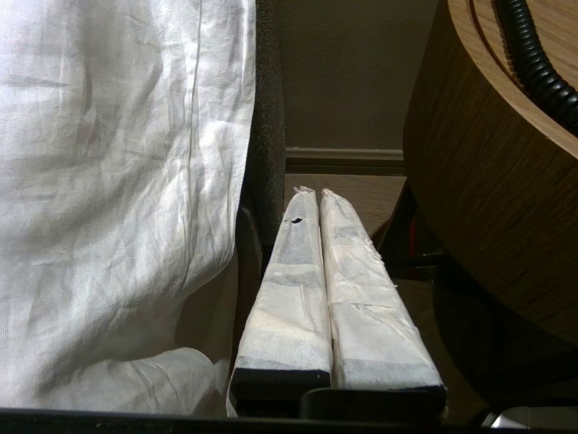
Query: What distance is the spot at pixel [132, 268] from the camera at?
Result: 17.9 cm
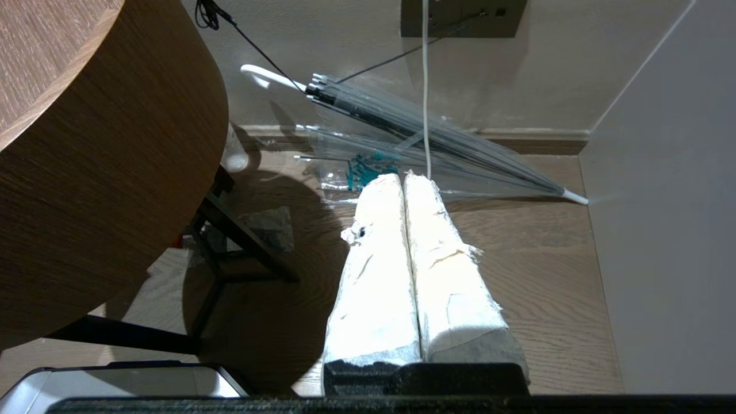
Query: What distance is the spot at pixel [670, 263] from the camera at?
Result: 53.0 cm
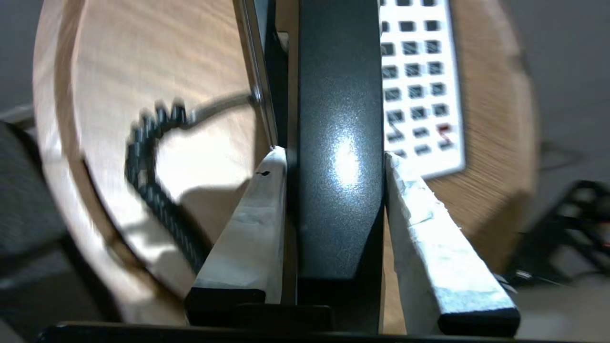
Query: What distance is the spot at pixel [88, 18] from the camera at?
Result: 19.5 cm
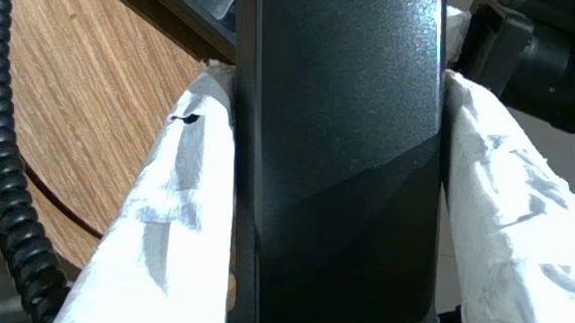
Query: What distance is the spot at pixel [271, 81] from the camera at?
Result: 12.2 cm
